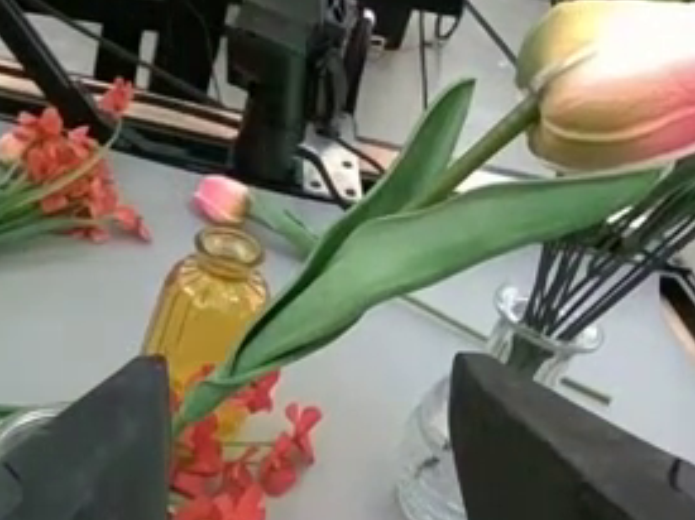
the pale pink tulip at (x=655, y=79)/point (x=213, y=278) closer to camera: The pale pink tulip at (x=655, y=79)
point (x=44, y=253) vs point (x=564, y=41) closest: Point (x=564, y=41)
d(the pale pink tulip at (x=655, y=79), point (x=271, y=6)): 19.3 inches
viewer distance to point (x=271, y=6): 23.6 inches
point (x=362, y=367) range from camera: 20.8 inches
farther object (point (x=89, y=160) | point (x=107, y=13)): Point (x=107, y=13)
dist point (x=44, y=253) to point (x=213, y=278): 7.4 inches
